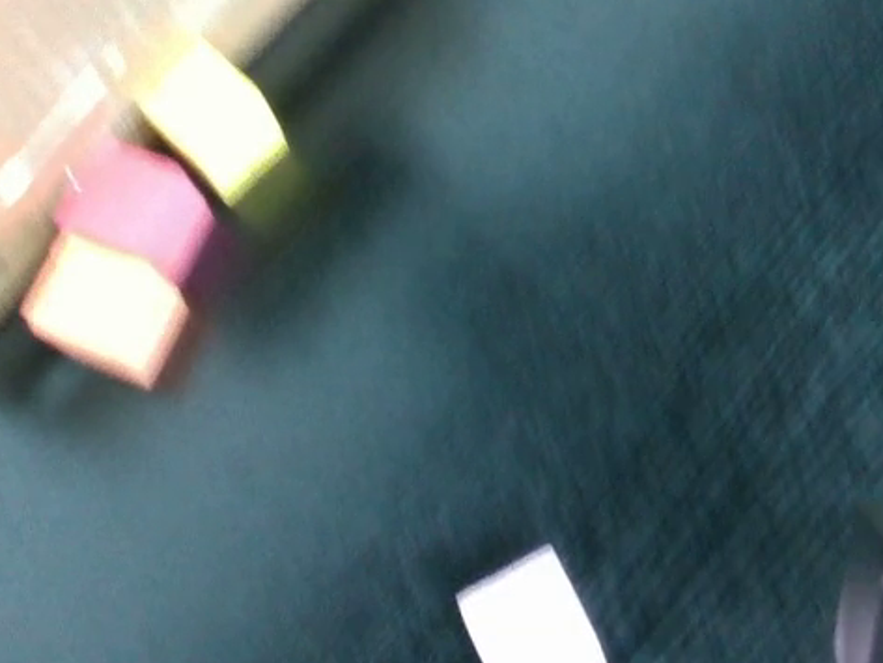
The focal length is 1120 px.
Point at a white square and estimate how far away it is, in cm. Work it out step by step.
Location: (531, 632)
Edge pixels: (482, 660), (583, 609)
Size in the image = √((583 - 482)² + (660 - 609)²) = 113 px
Real size ≈ 3.8 cm
Distance from the camera = focal length × real size / size in the image = 1120 × 3.8 / 113 = 37.7 cm
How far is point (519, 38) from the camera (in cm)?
47.0
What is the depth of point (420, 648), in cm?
39.0
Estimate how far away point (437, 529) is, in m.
0.403
